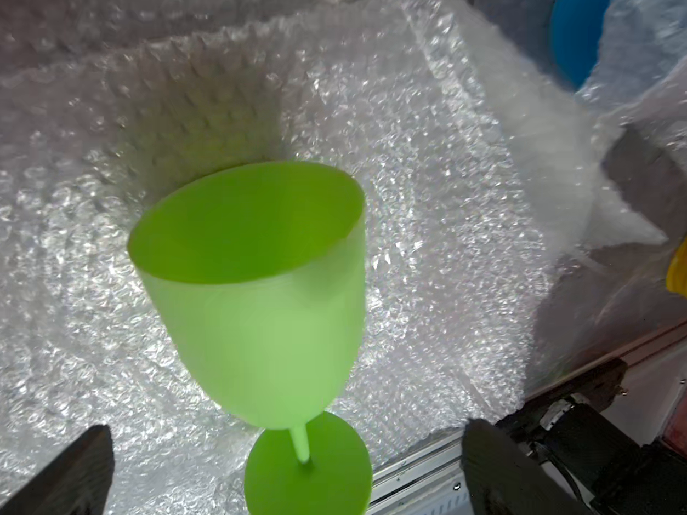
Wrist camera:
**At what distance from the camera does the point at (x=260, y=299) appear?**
The point at (x=260, y=299) appears at a camera distance of 109 mm.

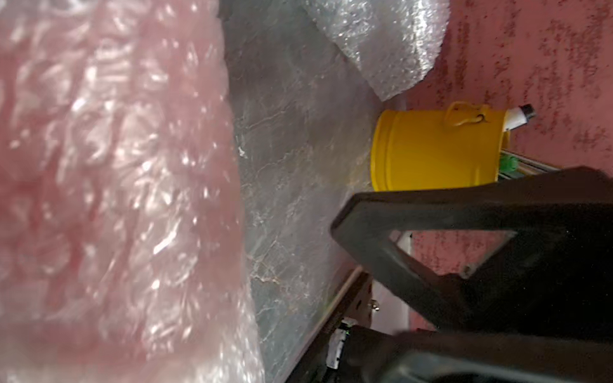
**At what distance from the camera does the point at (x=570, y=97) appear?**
The point at (x=570, y=97) appears at a camera distance of 585 mm.

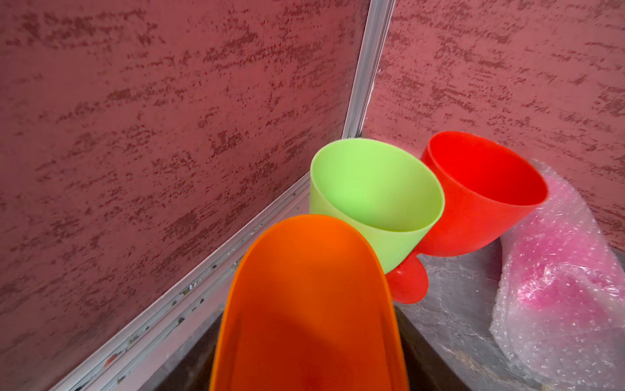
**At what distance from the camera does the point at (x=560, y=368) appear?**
The point at (x=560, y=368) appears at a camera distance of 216 mm.

